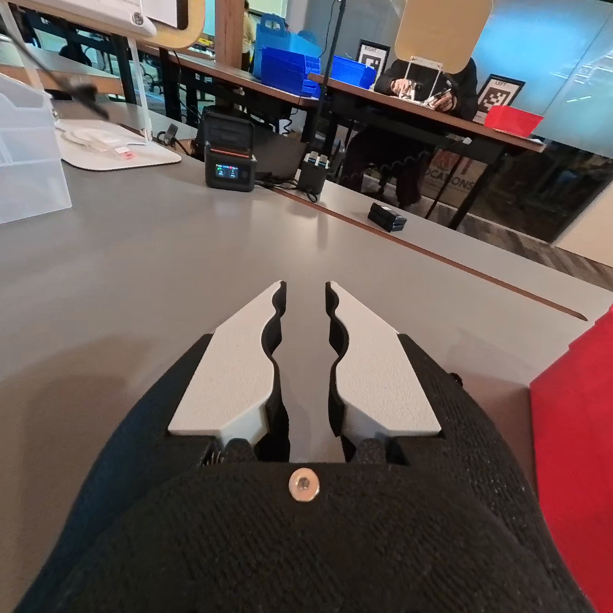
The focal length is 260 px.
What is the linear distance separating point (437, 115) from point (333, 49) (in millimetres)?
589

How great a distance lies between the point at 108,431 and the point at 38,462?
0.028 m

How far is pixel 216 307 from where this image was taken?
0.227 m

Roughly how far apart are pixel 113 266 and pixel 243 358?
0.223 m

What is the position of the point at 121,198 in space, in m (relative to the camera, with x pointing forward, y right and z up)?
(0.323, -0.232, 0.136)

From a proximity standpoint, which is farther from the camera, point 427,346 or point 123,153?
point 123,153

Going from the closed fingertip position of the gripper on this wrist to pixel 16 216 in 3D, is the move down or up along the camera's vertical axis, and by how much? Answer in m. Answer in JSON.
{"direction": "up", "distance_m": 0.072}

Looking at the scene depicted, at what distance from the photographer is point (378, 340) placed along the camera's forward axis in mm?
92

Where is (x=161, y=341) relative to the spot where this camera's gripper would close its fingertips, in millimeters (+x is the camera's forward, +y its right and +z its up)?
(38, -108, -39)

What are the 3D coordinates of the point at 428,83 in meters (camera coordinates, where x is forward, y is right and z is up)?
(1.337, 0.633, 1.159)

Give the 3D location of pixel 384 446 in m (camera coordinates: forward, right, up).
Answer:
(0.064, 0.020, -0.035)

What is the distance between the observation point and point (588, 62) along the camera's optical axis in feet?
7.695

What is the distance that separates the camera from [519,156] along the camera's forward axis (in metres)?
2.878

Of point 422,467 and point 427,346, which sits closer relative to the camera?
point 422,467

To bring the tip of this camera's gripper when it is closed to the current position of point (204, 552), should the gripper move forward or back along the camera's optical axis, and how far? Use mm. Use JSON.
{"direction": "back", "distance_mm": 111}

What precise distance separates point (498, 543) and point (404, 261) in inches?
14.40

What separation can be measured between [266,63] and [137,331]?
1945 millimetres

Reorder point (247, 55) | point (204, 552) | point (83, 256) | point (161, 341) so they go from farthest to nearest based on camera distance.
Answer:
point (247, 55) → point (83, 256) → point (161, 341) → point (204, 552)

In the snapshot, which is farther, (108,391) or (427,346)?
(427,346)

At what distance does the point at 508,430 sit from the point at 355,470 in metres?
0.222

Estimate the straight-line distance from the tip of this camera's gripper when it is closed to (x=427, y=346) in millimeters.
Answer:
165

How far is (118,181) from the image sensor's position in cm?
35.5

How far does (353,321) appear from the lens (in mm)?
101

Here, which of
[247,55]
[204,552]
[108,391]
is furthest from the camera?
[247,55]

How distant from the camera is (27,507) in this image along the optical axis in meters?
0.115

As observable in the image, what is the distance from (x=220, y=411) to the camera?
2.69 inches

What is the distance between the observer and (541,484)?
171mm
